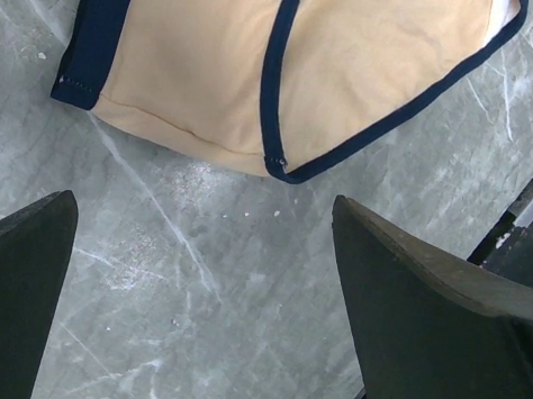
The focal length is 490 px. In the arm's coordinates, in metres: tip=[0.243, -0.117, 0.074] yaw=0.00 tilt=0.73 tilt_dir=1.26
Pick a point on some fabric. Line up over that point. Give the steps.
Fabric: at (298, 0)
Spot straight below the gripper: (168, 159)
Error right in the image ≈ 0.056 m
Error up in the image ≈ 0.069 m
Image right, in the arm's axes = (cos(yaw), sin(yaw)) = (cos(0.00), sin(0.00)) = (1.000, 0.000)
Image up, in the arm's axes = (-sin(yaw), cos(yaw)) = (0.000, 1.000)
Move = error right · image right + error up · image up = 0.056 · (1.000, 0.000) + 0.069 · (0.000, 1.000) = (0.056, 0.069) m
Goal = tip + move = (0.243, -0.117) + (0.056, 0.069) = (0.299, -0.048) m
Length of the move = √(0.056² + 0.069²) = 0.089 m
Lined up before the move (within 0.02 m)? 0.089 ≥ 0.02, so no
